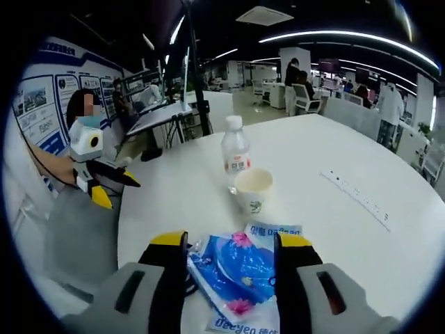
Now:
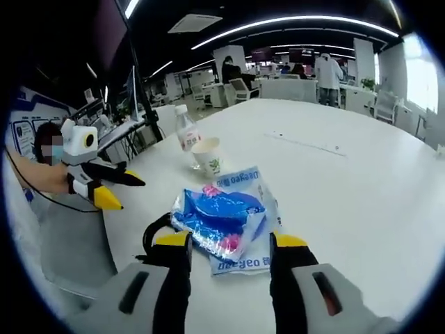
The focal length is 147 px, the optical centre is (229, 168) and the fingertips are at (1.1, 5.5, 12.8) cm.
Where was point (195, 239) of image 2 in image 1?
[204, 287]
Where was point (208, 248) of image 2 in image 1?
[214, 301]
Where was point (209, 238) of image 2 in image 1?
[219, 294]
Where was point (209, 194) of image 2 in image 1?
[237, 242]
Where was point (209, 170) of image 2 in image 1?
[248, 208]
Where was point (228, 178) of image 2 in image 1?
[265, 228]
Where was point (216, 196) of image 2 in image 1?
[244, 248]
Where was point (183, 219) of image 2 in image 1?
[200, 263]
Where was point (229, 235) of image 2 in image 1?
[240, 299]
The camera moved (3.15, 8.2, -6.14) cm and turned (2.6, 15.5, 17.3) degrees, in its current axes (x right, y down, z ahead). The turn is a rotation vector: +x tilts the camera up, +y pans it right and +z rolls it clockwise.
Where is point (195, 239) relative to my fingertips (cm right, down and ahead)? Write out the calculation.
Match in image 1: (204, 287)
Lens distortion: too large to triangulate
Depth ≈ 20.0 cm
Right of the camera ≈ -5.1 cm
Down from the camera ≈ 10.7 cm
From the fingertips = (right, down, depth) - fingertips = (-5.1, 10.7, 20.0) - (1.1, 5.5, 12.8) = (-6.2, 5.2, 7.2) cm
Would closing now pinch that exact spot? no
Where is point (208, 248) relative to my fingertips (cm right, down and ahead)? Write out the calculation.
Match in image 1: (214, 301)
Lens distortion: too large to triangulate
Depth ≈ 18.8 cm
Right of the camera ≈ -3.0 cm
Down from the camera ≈ 11.4 cm
From the fingertips = (right, down, depth) - fingertips = (-3.0, 11.4, 18.8) - (1.1, 5.5, 12.8) = (-4.1, 5.9, 6.0) cm
Would closing now pinch that exact spot? no
